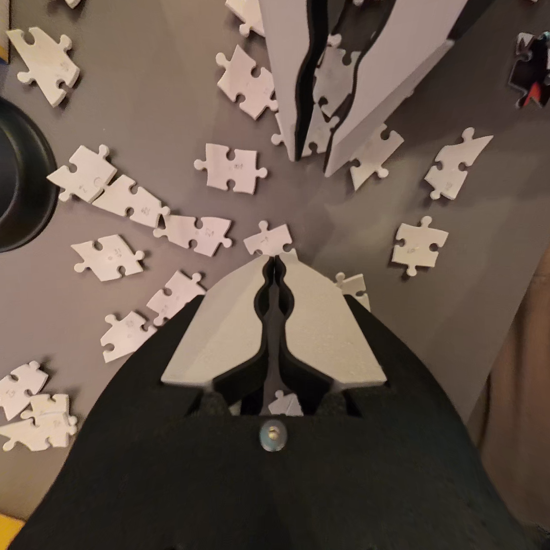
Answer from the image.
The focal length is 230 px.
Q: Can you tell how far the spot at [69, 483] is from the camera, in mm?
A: 45 mm
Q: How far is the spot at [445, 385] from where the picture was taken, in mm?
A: 163 mm
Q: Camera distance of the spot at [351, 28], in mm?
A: 132 mm
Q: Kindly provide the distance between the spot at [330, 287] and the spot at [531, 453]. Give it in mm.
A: 244 mm
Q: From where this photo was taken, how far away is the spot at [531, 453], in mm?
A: 185 mm
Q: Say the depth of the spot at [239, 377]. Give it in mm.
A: 67 mm
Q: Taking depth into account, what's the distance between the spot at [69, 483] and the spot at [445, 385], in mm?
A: 203 mm
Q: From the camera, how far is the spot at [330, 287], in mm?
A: 98 mm
